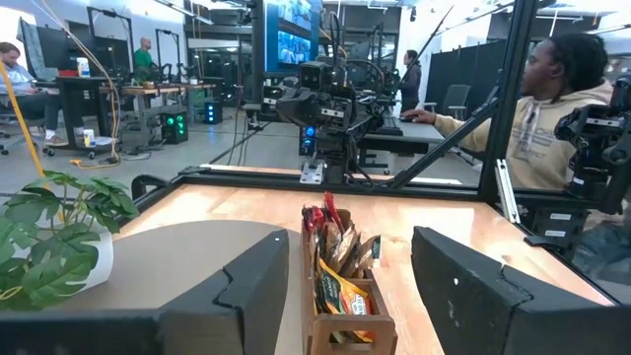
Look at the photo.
Do you think pixel <156, 77> or pixel <175, 227> is closer to the camera? Tell me briefly.
=> The nearer one is pixel <175, 227>.
I want to know how far pixel <6, 169> is from the camera. Tell me briefly.
=> I'd estimate 327.4 cm.
what depth is pixel <162, 300> at
Tell me briefly.
=> About 37.4 cm from the camera.
Verify: pixel <535, 246> has smaller depth from the camera than pixel <447, 146>. (yes/no)
=> yes
What is the depth value of pixel <519, 227>? Tell me briefly.
=> It's 61.9 cm away.
